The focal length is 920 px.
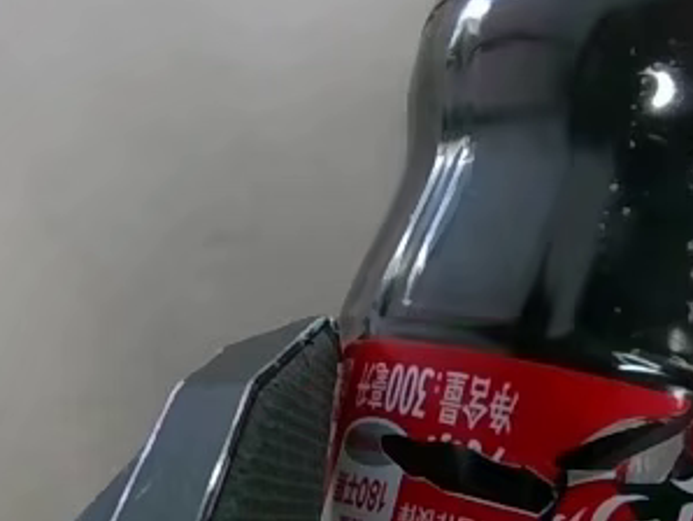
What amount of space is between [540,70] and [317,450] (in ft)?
0.156

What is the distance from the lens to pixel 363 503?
0.095 m

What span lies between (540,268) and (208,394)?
0.036 meters

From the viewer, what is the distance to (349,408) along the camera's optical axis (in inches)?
3.93

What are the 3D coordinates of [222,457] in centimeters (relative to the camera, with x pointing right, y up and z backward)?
(-0.9, -1.5, -7.1)

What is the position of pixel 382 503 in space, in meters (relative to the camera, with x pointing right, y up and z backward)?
(0.004, -0.025, -0.093)

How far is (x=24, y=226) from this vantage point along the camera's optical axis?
164 millimetres

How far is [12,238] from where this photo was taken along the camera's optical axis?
16.4cm

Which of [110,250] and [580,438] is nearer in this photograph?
[580,438]

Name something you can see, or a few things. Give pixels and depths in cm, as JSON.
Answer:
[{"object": "small dark cola bottle", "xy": [619, 189], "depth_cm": 9.3}]

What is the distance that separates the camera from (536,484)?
86 millimetres

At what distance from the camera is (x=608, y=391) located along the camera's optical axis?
0.086 metres

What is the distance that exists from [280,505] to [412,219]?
3.9cm

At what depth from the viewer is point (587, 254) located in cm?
9.2

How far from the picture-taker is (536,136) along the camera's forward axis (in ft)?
0.324

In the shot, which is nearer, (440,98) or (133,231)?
(440,98)
